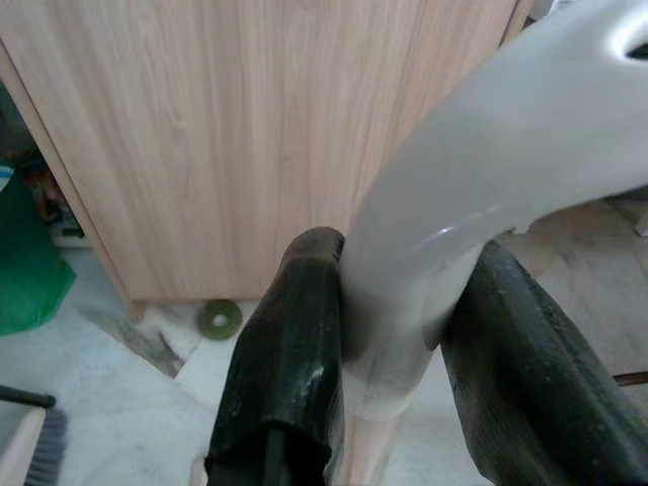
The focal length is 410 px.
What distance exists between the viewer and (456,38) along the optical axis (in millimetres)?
472

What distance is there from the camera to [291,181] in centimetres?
59.8

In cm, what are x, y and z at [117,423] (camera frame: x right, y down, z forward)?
(-36.8, 33.1, 73.1)

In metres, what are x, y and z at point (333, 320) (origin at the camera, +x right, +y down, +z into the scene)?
(0.001, 0.013, 0.063)

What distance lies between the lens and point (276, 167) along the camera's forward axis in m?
0.577

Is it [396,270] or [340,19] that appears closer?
[396,270]

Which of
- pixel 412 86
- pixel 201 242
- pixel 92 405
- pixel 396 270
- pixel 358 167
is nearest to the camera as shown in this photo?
pixel 396 270

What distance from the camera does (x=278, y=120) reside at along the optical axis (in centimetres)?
52.5

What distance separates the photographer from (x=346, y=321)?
0.248ft

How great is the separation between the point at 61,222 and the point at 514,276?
1014 mm

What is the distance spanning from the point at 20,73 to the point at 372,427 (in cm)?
53.7

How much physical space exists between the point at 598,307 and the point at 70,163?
113.2cm

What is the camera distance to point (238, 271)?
73.7 cm

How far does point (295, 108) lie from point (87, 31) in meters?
0.233

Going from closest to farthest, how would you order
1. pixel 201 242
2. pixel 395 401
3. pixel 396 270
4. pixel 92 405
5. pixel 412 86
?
pixel 396 270 < pixel 395 401 < pixel 412 86 < pixel 201 242 < pixel 92 405

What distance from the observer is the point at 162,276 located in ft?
2.388

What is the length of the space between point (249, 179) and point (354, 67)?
21.2 centimetres

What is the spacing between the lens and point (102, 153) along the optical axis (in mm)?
532

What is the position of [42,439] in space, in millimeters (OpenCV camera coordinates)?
(-484, 346, 705)

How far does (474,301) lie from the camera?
0.066 meters

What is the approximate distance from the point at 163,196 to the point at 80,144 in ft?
0.403

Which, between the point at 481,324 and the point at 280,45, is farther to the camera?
the point at 280,45

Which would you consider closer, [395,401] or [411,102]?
[395,401]
